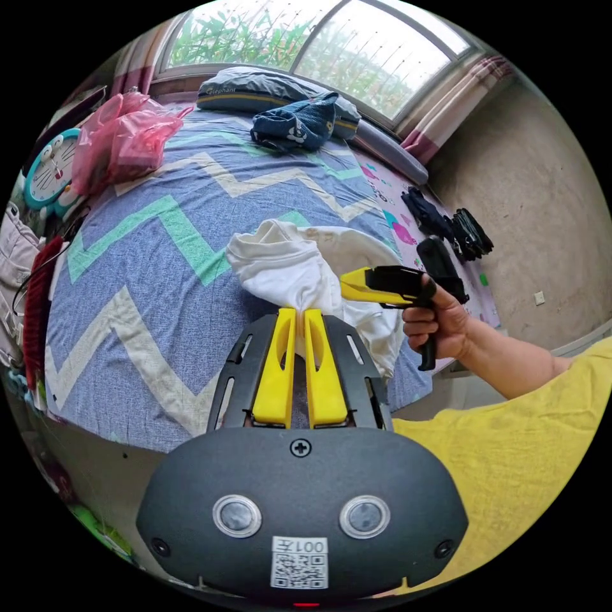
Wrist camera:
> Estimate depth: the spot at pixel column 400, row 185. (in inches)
33.3 in
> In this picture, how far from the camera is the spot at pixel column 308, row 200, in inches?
15.3 in
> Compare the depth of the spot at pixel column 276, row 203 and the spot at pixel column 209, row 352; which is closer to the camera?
The spot at pixel column 209, row 352
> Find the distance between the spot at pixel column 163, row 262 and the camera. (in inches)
8.4 in
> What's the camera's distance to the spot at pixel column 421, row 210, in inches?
26.2 in
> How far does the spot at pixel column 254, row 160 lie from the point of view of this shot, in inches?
14.7 in
